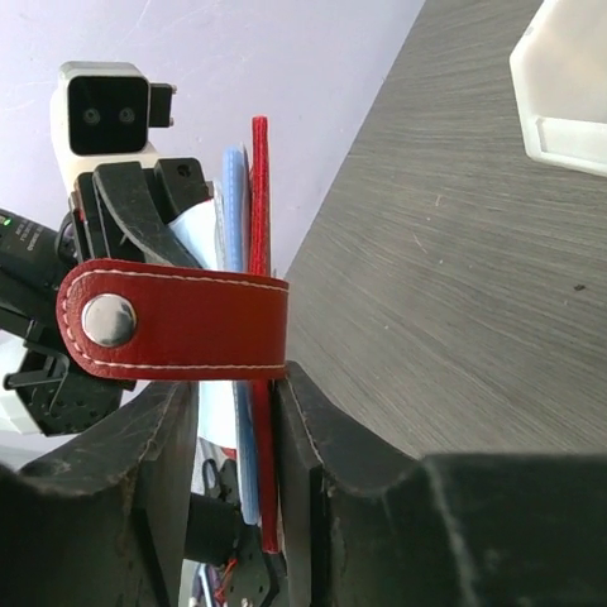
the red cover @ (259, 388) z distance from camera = 12.3 centimeters
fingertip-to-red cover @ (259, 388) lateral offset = right 0.6 centimeters
